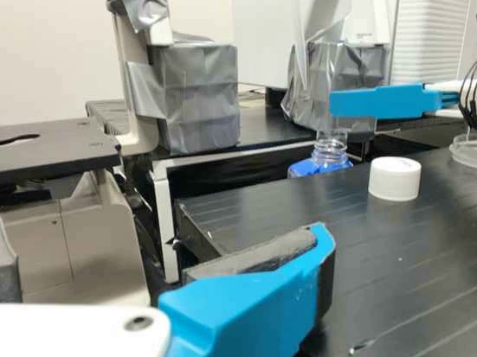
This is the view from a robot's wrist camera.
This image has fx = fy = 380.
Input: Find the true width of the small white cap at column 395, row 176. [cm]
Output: Around 3.7 centimeters
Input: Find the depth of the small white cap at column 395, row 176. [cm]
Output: Around 28.7 centimeters
